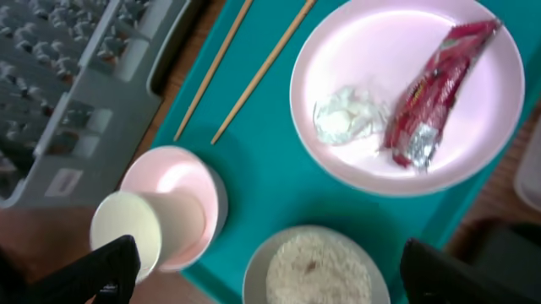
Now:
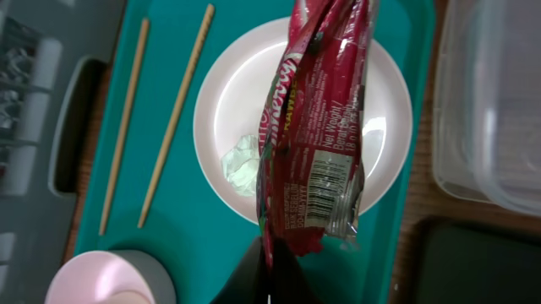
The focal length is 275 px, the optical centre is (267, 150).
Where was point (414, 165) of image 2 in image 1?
[499, 167]
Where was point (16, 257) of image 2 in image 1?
[107, 132]
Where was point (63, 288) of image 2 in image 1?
[139, 171]
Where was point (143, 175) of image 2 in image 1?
[227, 99]
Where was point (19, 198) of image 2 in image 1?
[124, 83]
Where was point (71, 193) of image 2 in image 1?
[159, 97]
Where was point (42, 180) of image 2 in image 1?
[144, 74]
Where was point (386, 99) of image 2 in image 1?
[495, 94]
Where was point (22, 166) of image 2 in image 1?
[134, 56]
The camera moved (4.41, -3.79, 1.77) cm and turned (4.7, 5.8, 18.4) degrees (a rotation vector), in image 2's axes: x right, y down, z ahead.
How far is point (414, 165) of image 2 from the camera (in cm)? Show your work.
Same point in image 1: (499, 167)
Lens distortion: small
Without the rotation = (499, 167) rotated by (-4.7, -5.8, -18.4) degrees = (452, 123)
Disparity in y = 123 - 165 = -42 px
Pixels from centre = 123 - 150 = -27 px
Depth = (focal length * move down - pixels from centre * move ahead) / disparity = (275 * (-3.79) - (-27) * 1.77) / (-42) = (-1042.25 - (-47.79)) / (-42) = -994.46 / (-42) = 23.7 cm
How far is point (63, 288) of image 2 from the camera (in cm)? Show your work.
Same point in image 1: (139, 171)
Lens distortion: small
Without the rotation = (139, 171) rotated by (-4.7, -5.8, -18.4) degrees = (120, 242)
Disparity in x = 120 - 63 = 57 px
Pixels from centre = 120 - 267 = -147 px
Depth = (focal length * move right - pixels from centre * move ahead) / disparity = (275 * 4.41 - (-147) * 1.77) / 57 = (1212.75 - (-260.19)) / 57 = 1472.94 / 57 = 25.8 cm
